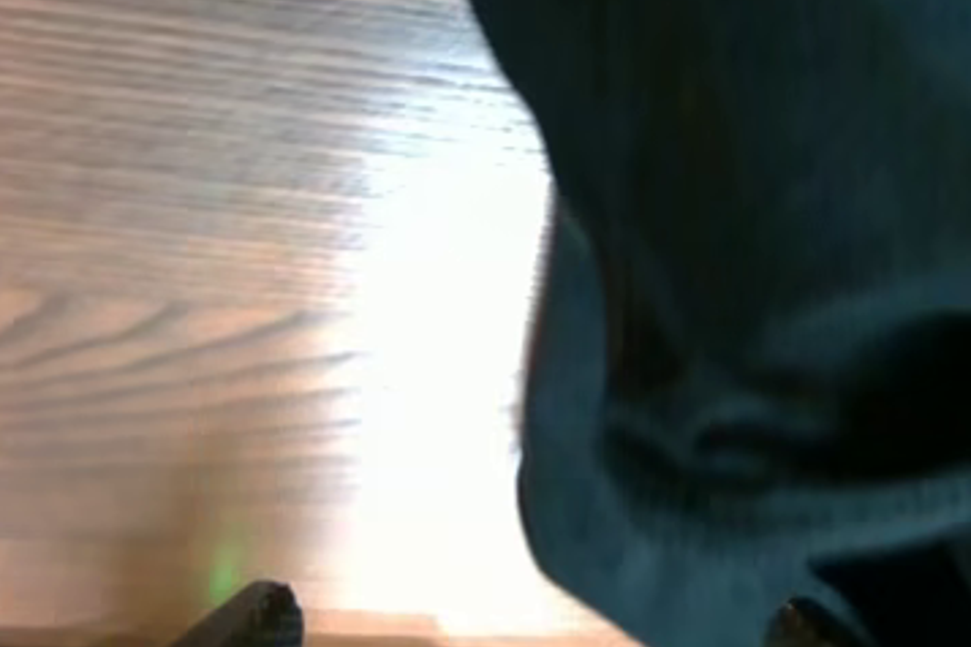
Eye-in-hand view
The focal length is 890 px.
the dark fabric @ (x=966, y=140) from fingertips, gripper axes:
0.058m to the right / 0.042m up / 0.047m forward
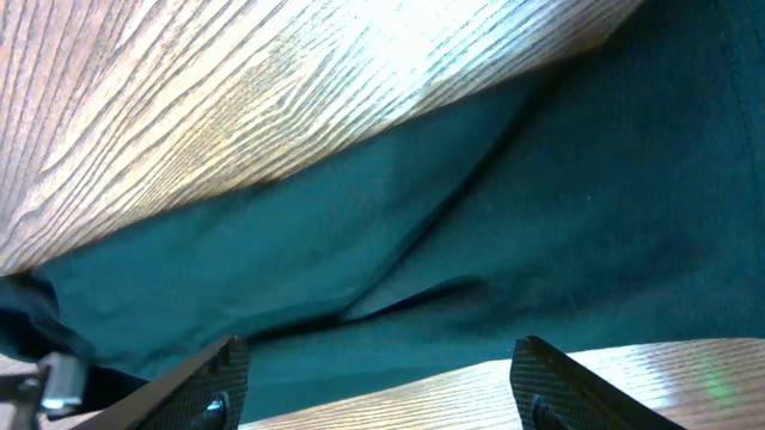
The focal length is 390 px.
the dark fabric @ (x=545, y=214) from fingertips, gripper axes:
0.070m to the right / 0.003m up / 0.078m forward
